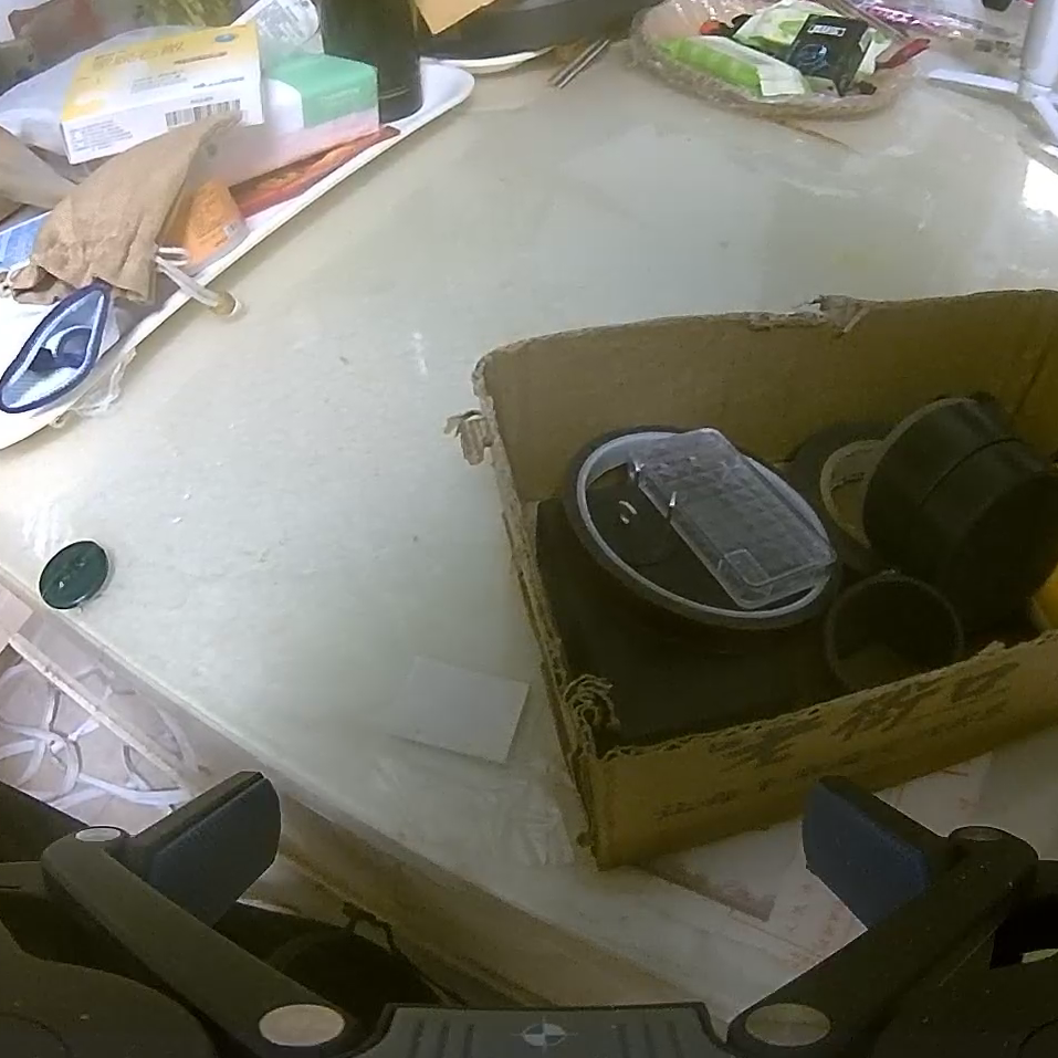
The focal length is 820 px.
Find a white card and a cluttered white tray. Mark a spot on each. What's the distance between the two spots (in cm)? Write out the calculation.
White card: pixel (462, 709), depth ≈ 25.2 cm
Cluttered white tray: pixel (330, 178), depth ≈ 40.6 cm
Offset in the image plane ≈ 28.2 cm
Depth offset = 40.6 - 25.2 = 15.4 cm
Total distance = √(offset in the image plane² + depth offset²) = √(28.2² + 15.4²) = 32.1 cm
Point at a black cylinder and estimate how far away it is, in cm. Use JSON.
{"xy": [971, 504], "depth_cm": 19.2}
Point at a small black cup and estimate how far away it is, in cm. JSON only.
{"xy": [893, 631], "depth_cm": 20.8}
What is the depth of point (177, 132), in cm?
32.6
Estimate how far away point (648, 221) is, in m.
0.406
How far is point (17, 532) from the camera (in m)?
0.298
